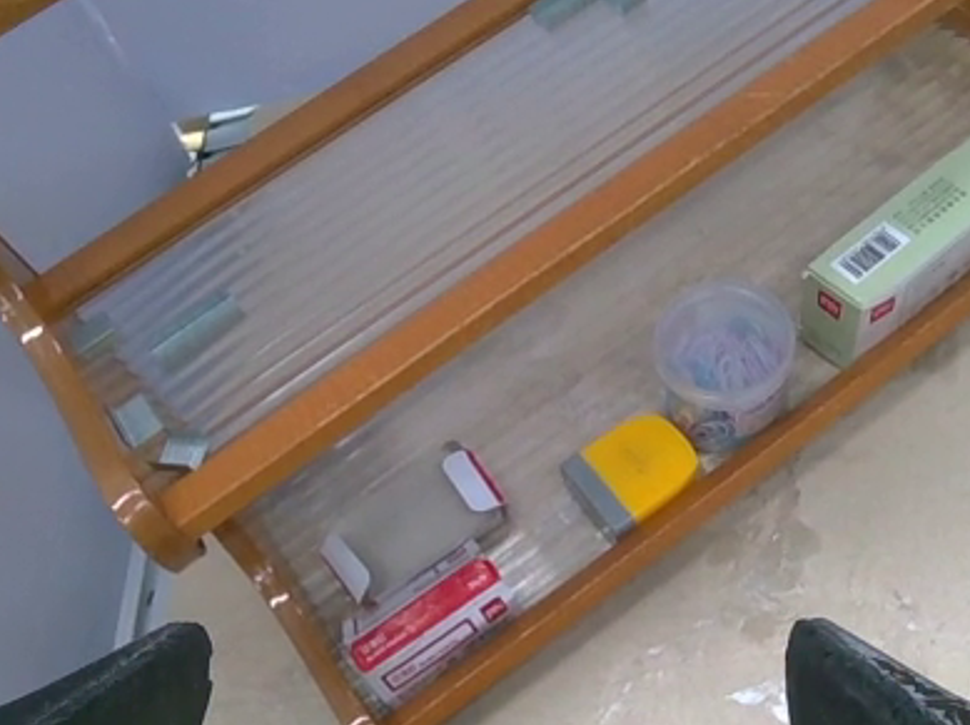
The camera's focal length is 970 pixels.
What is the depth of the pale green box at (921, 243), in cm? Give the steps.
Physical span ≈ 4.7 cm
Opposite edges: (889, 202), (952, 283)
Apparent span = √((952 − 889)² + (283 − 202)²) = 103 px
Distance = focal length × physical span ÷ apparent span = 970 × 4.7 ÷ 103 = 44.3 cm
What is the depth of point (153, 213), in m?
0.368
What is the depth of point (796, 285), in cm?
48.5
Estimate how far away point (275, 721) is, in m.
0.430
